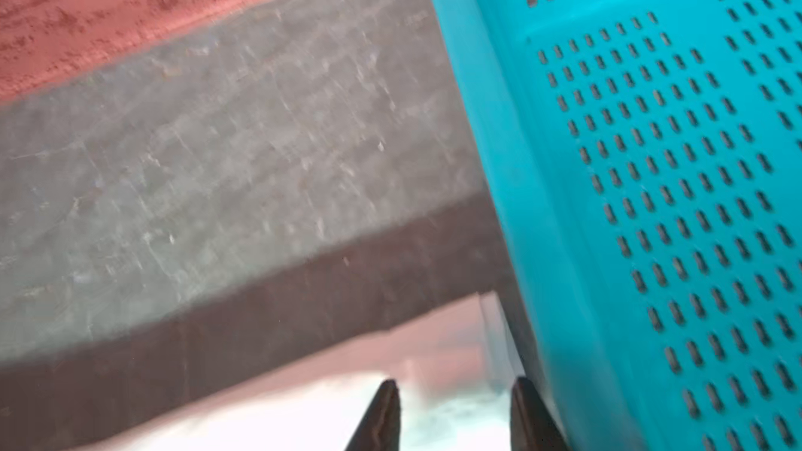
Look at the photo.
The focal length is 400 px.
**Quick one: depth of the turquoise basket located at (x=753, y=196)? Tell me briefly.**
0.177 meters, roughly.

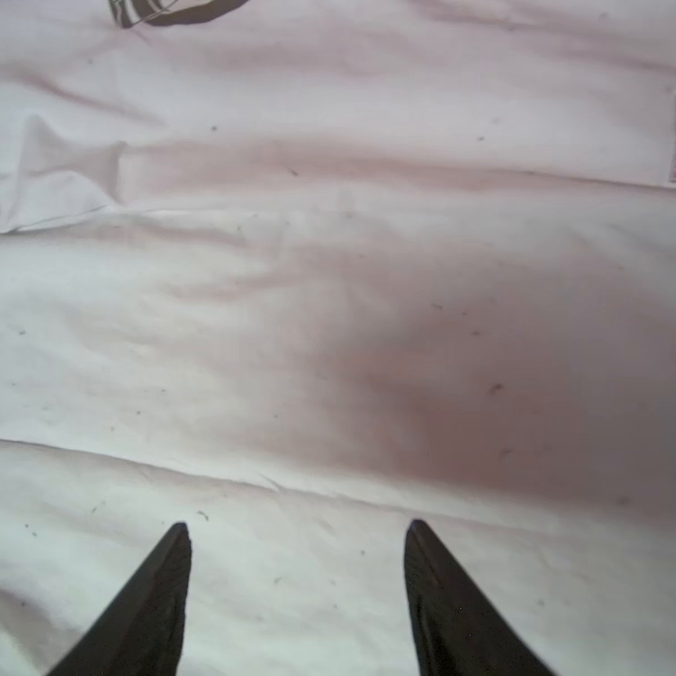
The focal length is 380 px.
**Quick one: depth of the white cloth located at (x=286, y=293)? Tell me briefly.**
0.178 meters, roughly.

